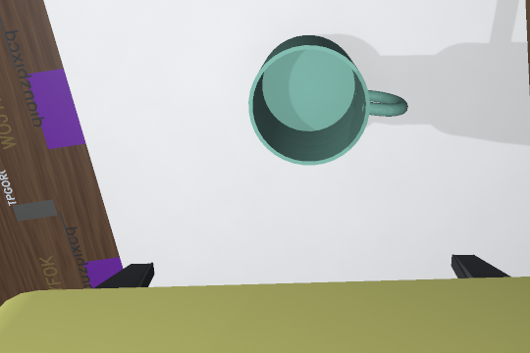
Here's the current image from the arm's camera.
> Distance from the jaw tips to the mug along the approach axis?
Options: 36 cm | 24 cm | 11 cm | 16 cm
36 cm
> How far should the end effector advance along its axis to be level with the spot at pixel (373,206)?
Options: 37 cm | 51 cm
37 cm
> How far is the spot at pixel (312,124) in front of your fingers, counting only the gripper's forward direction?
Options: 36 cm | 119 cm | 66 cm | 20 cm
36 cm
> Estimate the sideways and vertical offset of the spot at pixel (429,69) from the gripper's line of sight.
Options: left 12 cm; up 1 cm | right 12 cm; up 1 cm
right 12 cm; up 1 cm
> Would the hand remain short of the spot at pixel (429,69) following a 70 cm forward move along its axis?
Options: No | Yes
No
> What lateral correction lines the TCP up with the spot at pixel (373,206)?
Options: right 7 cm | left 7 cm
right 7 cm
